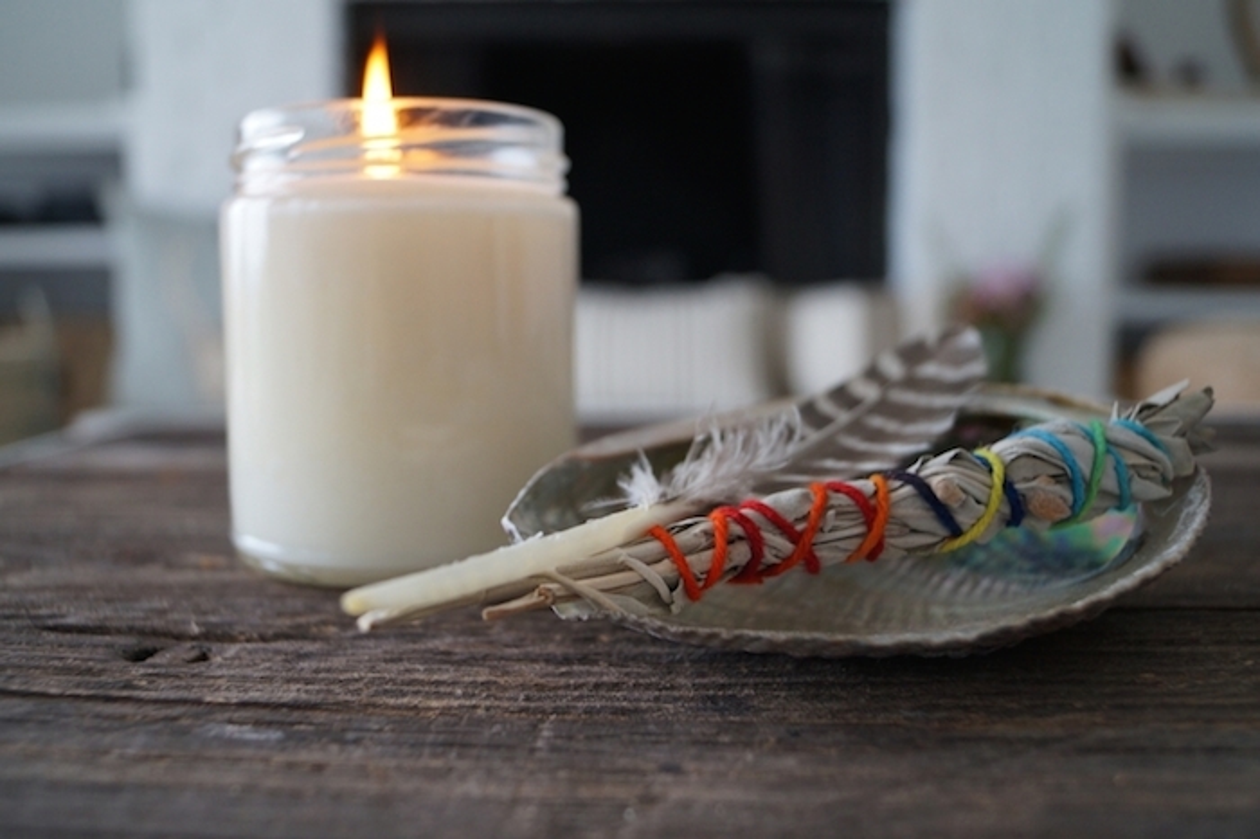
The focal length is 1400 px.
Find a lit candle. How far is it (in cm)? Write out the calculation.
Pixel: (395, 330)
Edge pixels: (357, 578), (427, 103)
Size in pixels = √((427 - 357)² + (578 - 103)²) = 480 px
True size ≈ 9.5 cm
Distance from the camera = focal length · true size / size in pixels = 1400 · 9.5 / 480 = 27.7 cm
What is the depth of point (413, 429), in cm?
27.4
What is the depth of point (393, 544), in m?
0.275
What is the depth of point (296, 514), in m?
0.280
